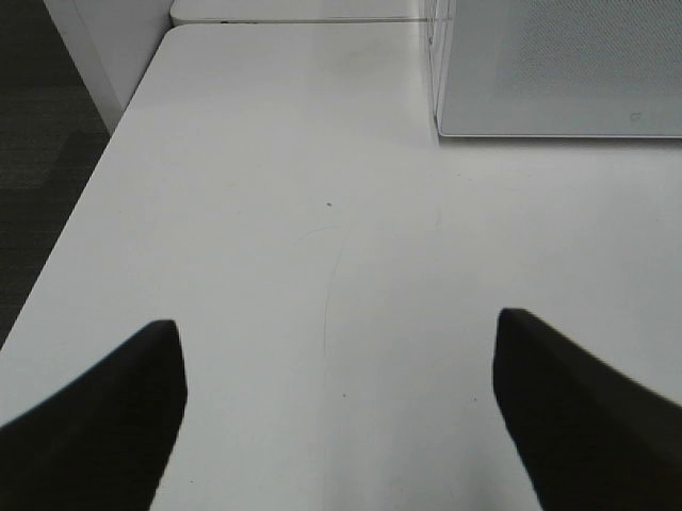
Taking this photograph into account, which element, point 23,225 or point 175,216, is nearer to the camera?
point 175,216

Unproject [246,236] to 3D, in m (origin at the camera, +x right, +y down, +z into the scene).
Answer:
(-0.082, 0.004, 0.470)

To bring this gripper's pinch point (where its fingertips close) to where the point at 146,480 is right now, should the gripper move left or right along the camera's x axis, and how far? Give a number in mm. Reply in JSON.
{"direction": "left", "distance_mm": 36}

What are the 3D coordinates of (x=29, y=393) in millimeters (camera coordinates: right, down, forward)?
(-224, 117, 384)

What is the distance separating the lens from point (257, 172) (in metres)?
0.522

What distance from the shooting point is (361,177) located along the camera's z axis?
1.676 ft

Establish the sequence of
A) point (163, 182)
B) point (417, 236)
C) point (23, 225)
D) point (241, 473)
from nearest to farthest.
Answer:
point (241, 473)
point (417, 236)
point (163, 182)
point (23, 225)

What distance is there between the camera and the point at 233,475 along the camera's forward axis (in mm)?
340

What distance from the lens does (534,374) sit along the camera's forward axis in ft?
0.331

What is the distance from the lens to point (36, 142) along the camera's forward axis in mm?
1668

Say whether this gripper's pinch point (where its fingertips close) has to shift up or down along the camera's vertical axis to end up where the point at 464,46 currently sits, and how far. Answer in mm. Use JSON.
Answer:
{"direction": "up", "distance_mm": 189}

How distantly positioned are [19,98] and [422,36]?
1691mm

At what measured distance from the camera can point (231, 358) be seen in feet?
1.289

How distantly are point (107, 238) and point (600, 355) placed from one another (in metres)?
0.416

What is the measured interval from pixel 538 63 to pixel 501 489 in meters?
0.336

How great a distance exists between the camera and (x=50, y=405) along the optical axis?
0.084 metres

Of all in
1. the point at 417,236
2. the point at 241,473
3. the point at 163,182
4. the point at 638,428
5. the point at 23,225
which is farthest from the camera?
the point at 23,225

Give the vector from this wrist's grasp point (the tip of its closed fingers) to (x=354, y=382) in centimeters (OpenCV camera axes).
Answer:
(1.1, 7.6, 25.5)

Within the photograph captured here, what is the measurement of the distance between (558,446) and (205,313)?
0.358m

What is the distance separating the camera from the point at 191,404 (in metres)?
0.372

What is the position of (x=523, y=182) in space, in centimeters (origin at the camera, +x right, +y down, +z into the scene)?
(17.3, -4.6, 49.5)

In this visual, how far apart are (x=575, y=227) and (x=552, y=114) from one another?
0.368 feet

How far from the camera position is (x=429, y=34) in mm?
631

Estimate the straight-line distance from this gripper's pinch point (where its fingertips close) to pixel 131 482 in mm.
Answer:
47

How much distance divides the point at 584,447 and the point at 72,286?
0.445 meters

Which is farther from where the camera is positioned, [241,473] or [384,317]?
[384,317]

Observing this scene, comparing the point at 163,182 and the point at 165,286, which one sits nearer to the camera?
the point at 165,286
